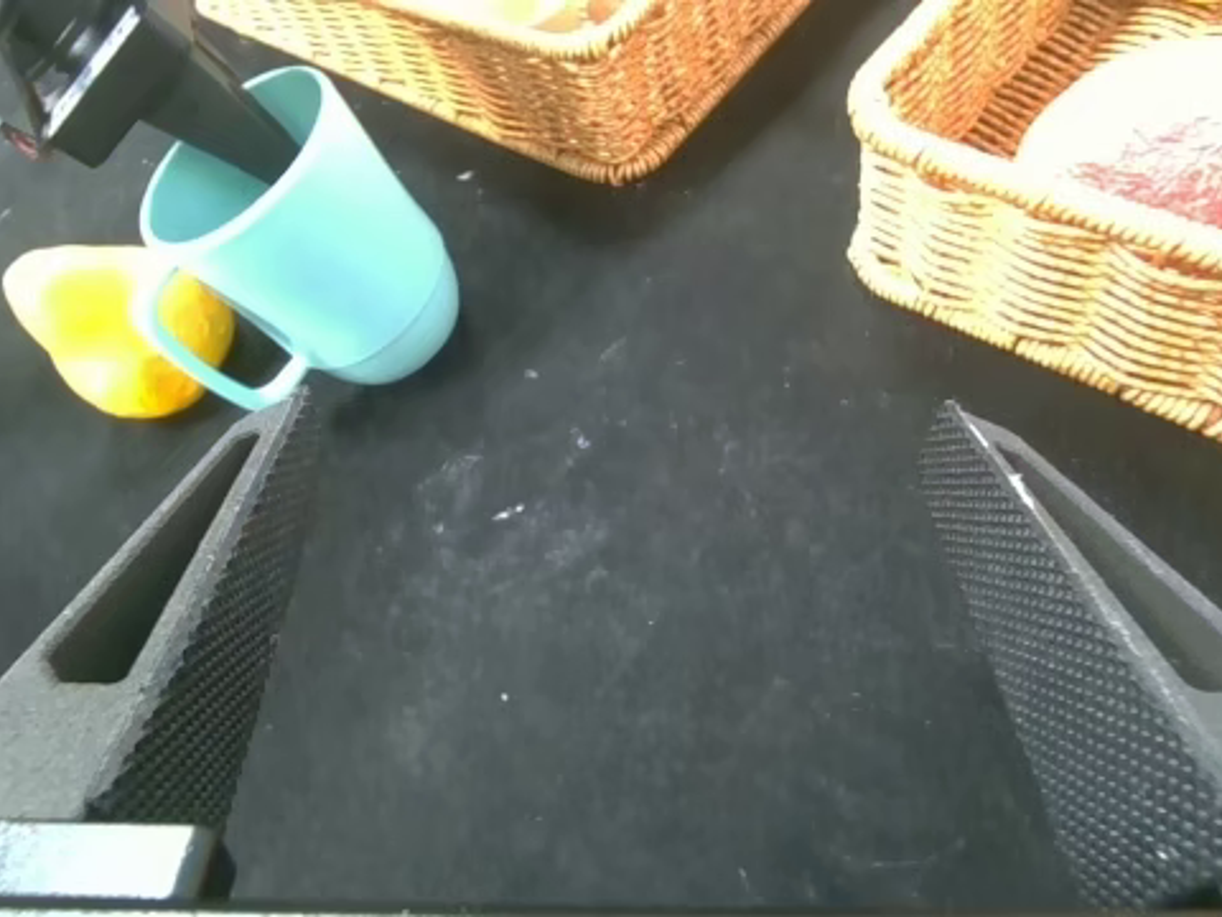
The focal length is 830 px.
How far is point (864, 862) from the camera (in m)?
0.21
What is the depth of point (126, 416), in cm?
35.1
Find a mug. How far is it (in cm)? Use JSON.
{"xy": [319, 250], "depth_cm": 26.6}
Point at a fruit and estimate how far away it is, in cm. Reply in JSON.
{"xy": [1179, 128], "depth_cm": 20.1}
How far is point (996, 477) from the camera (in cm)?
10.4
